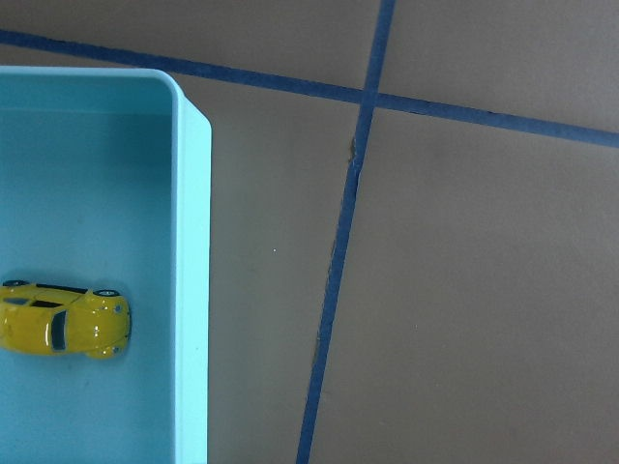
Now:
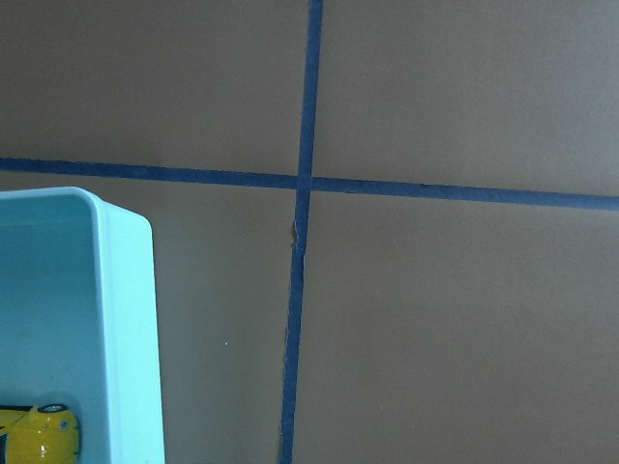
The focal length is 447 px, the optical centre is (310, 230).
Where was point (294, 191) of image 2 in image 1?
[358, 106]
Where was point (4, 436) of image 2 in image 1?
[63, 313]
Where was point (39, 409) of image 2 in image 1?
[94, 292]
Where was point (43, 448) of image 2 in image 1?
[96, 327]
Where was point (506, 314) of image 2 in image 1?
[552, 251]
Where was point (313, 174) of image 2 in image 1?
[380, 90]
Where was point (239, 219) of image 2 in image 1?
[299, 129]
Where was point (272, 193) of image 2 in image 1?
[335, 106]
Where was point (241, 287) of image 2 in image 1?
[294, 197]
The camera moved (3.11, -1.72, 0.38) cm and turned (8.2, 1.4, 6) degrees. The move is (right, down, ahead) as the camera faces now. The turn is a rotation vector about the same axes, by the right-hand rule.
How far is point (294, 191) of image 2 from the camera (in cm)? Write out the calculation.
Same point in image 1: (358, 106)
Lens distortion: small
With the camera's turn undone = (358, 106) rotated by (-8.2, -1.4, -6) degrees = (336, 169)
Shift in x = 336 − 294 = 42 px
Pixels from centre = 336 − 310 = 26 px
Depth = (focal length × move right − pixels from centre × move ahead) ÷ shift = (447 × 3.11 − 26 × 0.38) ÷ 42 = (1390.17 − 9.88) ÷ 42 = 1380.29 ÷ 42 = 32.9 cm
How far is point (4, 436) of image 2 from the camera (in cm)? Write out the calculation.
Same point in image 1: (63, 313)
Lens distortion: small
With the camera's turn undone = (63, 313) rotated by (-8.2, -1.4, -6) degrees = (52, 411)
Shift in x = 52 − 4 = 48 px
Pixels from centre = 52 − 310 = -258 px
Depth = (focal length × move right − pixels from centre × move ahead) ÷ shift = (447 × 3.11 − (-258) × 0.38) ÷ 48 = (1390.17 − (-98.04)) ÷ 48 = 1488.21 ÷ 48 = 31.0 cm
